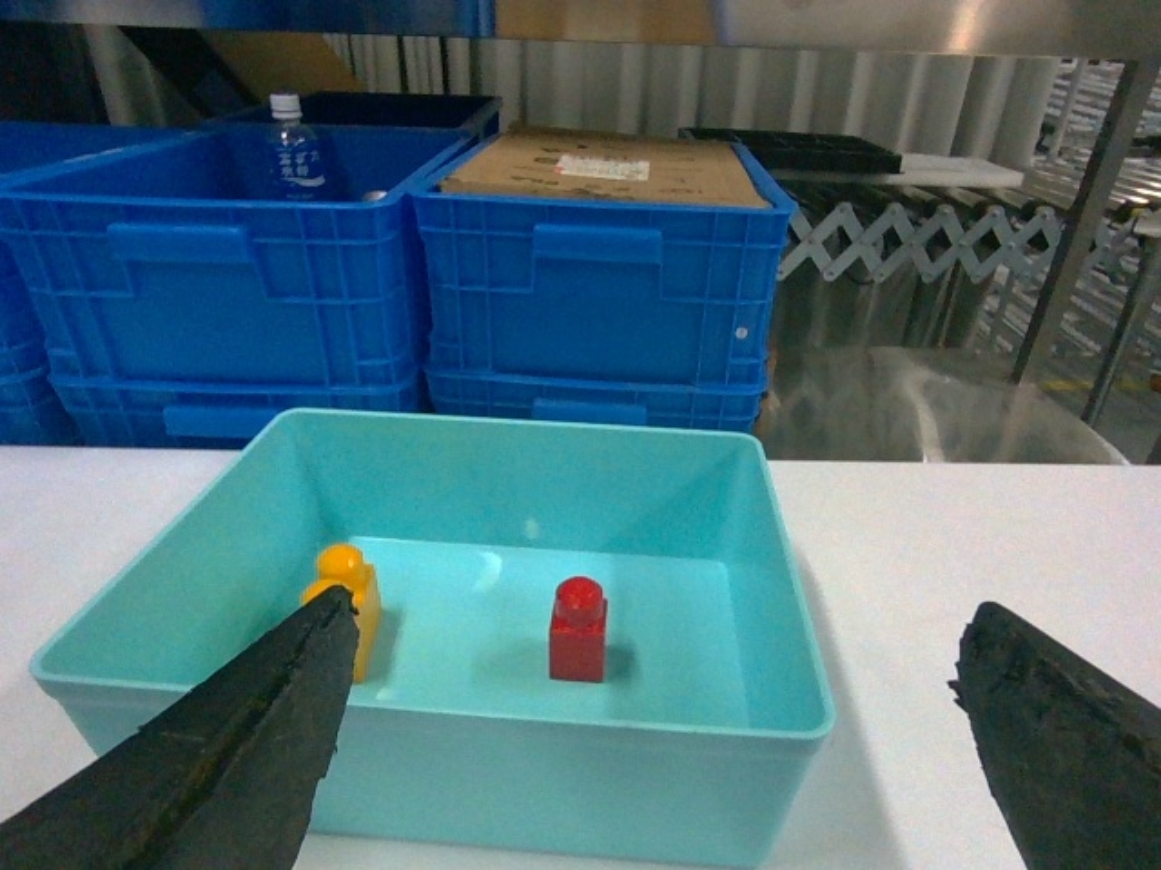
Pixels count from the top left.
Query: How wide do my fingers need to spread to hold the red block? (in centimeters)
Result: 3.1
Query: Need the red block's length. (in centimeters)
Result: 5.9
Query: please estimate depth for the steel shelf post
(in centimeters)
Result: 100.7
